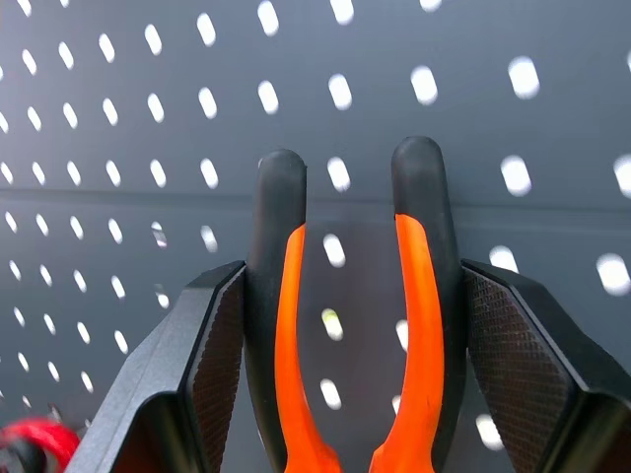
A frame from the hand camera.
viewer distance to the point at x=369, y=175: 12.0 cm
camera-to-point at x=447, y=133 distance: 11.1 cm
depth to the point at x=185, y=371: 6.0 cm
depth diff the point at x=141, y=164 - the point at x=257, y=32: 2.1 cm
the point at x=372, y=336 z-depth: 11.8 cm
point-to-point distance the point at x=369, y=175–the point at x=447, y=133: 2.5 cm
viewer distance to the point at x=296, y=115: 12.6 cm
